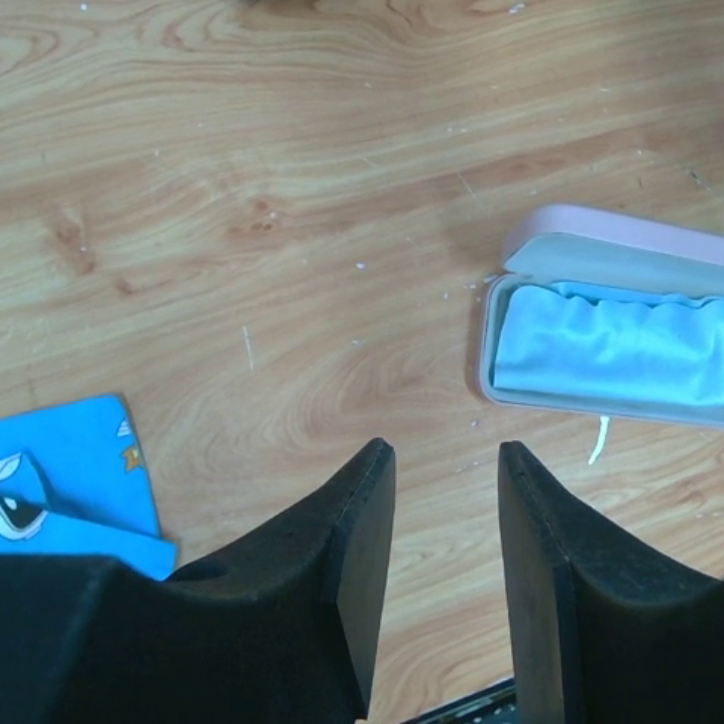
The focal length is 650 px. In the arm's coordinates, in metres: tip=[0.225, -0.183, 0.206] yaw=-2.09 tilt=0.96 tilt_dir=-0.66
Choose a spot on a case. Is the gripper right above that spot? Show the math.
Case: at (575, 242)
Going straight down, the gripper lands at: (377, 428)
Error right in the picture ≈ 0.078 m
Error up in the picture ≈ 0.084 m
Picture right, in the arm's axes = (cos(yaw), sin(yaw)) = (cos(-2.09), sin(-2.09)) = (-0.496, -0.868)
Picture up, in the arm's axes = (-sin(yaw), cos(yaw)) = (0.868, -0.496)
Move = error right · picture right + error up · picture up = 0.078 · (-0.496, -0.868) + 0.084 · (0.868, -0.496) = (0.034, -0.109) m
Goal = tip + move = (0.225, -0.183) + (0.034, -0.109) = (0.259, -0.292) m
Distance to move = √(0.034² + (-0.109)²) = 0.114 m
Lined up (within 0.02 m)? 0.114 ≥ 0.02, so no
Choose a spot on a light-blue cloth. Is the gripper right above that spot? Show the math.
Light-blue cloth: at (634, 347)
Going straight down, the gripper lands at: (377, 428)
Error right in the picture ≈ 0.139 m
Error up in the picture ≈ 0.046 m
Picture right, in the arm's axes = (cos(yaw), sin(yaw)) = (cos(-2.09), sin(-2.09)) = (-0.496, -0.868)
Picture up, in the arm's axes = (-sin(yaw), cos(yaw)) = (0.868, -0.496)
Move = error right · picture right + error up · picture up = 0.139 · (-0.496, -0.868) + 0.046 · (0.868, -0.496) = (-0.029, -0.143) m
Goal = tip + move = (0.225, -0.183) + (-0.029, -0.143) = (0.196, -0.326) m
Distance to move = √((-0.029)² + (-0.143)²) = 0.146 m
Lined up (within 0.02 m)? 0.146 ≥ 0.02, so no
